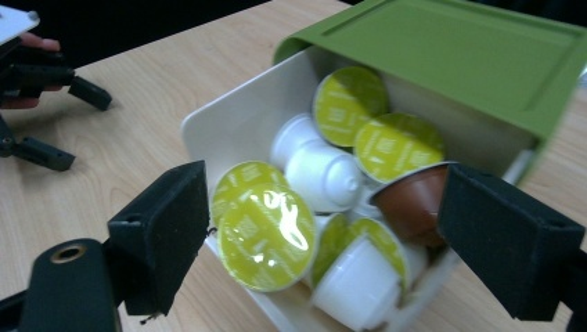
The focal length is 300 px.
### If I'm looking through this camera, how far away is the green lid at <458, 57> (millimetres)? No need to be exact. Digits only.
166

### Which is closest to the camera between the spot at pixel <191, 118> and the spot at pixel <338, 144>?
spot at pixel <191, 118>

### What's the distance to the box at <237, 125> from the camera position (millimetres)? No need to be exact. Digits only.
185

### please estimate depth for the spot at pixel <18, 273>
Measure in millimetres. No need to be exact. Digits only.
218

